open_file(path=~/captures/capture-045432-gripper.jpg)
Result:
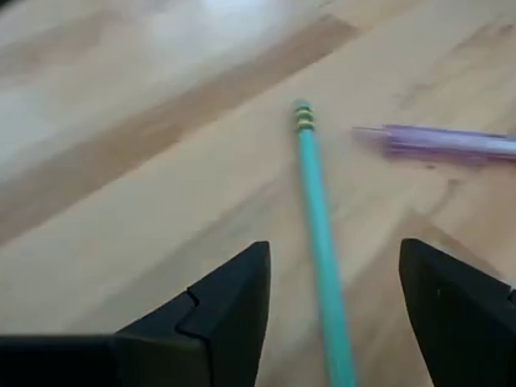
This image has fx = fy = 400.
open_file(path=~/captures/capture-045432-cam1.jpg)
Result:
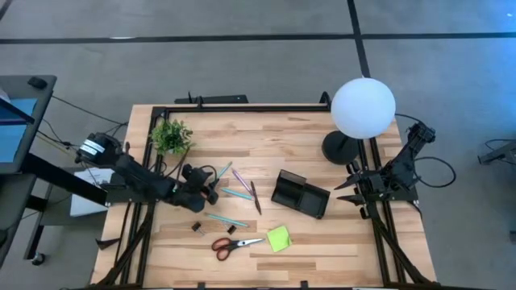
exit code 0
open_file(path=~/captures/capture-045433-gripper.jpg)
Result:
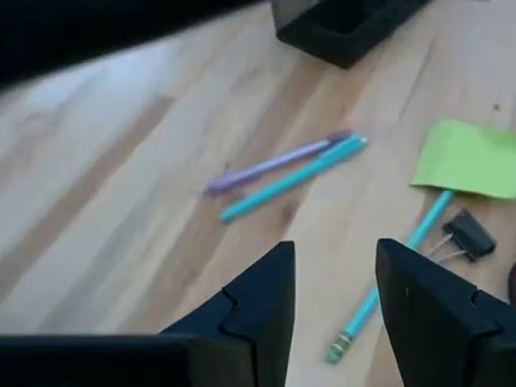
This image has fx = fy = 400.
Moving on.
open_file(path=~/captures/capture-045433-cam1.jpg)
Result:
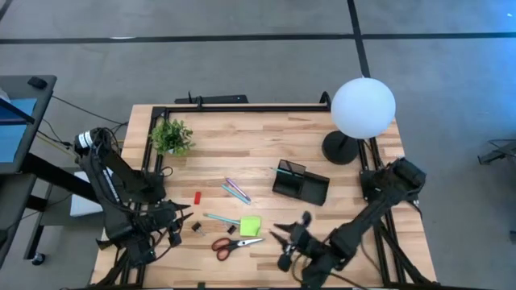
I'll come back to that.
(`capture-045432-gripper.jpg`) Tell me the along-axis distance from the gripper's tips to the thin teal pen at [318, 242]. 3 centimeters ahead.
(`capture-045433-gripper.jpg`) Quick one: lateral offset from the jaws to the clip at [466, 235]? Roughly 10 centimeters to the right for the clip at [466, 235].
